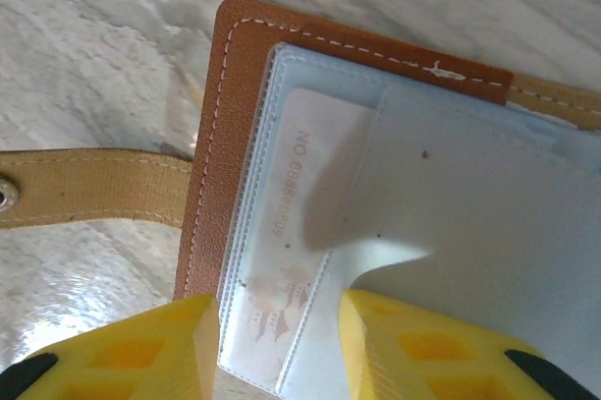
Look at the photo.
### In the wrist cam view, is the pale VIP card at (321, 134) up or down from where the gripper points, and by how much?
Up by 42 millimeters.

### Robot, how far forward along the gripper's axis is the pale VIP card from your fingertips?
7 millimeters.

### In the left-right direction, how far is the pale VIP card from the fingers?
Right by 8 millimeters.

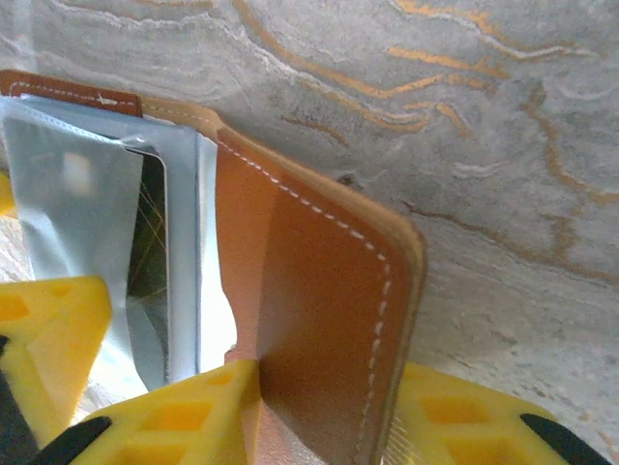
### In the wrist cam view, is the wallet up or down from where the gripper points, and by how much?
Up by 37 millimeters.

